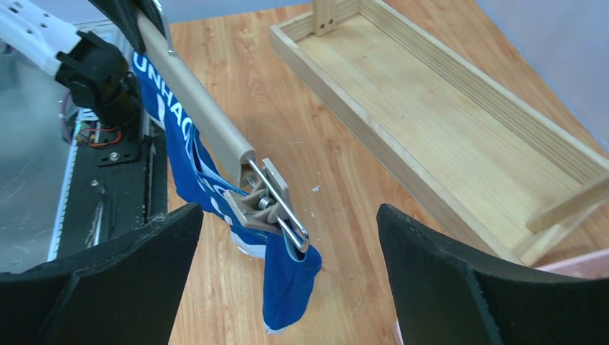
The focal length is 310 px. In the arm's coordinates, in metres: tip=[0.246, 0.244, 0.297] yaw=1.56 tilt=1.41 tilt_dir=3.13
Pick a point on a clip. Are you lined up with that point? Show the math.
Clip: at (269, 205)
Going straight down, the gripper lands at: (289, 211)
Gap right in the image ≈ -0.010 m
Gap up in the image ≈ 0.003 m
Image right, in the arm's axes = (cos(yaw), sin(yaw)) = (cos(1.56), sin(1.56)) = (0.011, 1.000)
Image up, in the arm's axes = (-sin(yaw), cos(yaw)) = (-1.000, 0.011)
Move = gap right * image right + gap up * image up = -0.010 * (0.011, 1.000) + 0.003 * (-1.000, 0.011) = (-0.003, -0.010) m
New position = tip + move = (0.246, 0.244) + (-0.003, -0.010) = (0.243, 0.234) m
Length of the move = sqrt((-0.003)^2 + (-0.010)^2) = 0.010 m
Lined up (within 0.02 m)? 0.010 < 0.02, so yes
